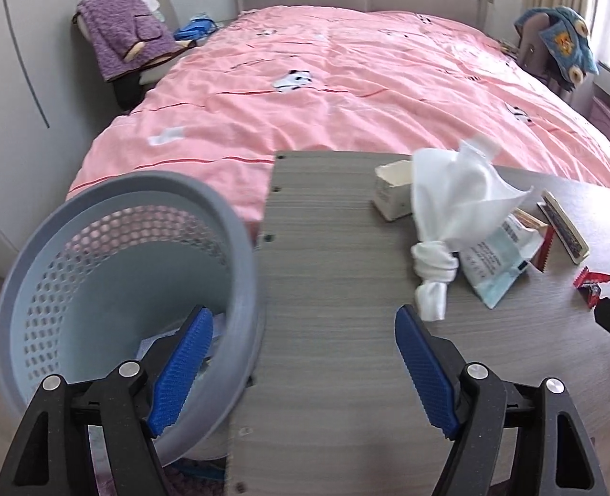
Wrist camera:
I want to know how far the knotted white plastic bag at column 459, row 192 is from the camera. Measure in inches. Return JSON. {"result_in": 6.9}
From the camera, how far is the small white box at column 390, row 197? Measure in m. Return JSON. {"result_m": 0.220}
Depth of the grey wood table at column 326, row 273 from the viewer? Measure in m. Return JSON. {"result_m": 0.214}
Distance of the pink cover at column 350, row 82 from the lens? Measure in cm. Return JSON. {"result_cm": 56.9}
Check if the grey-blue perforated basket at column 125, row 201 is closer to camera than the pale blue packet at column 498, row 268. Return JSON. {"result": false}
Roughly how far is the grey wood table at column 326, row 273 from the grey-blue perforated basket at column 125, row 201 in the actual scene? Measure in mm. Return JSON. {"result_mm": 216}
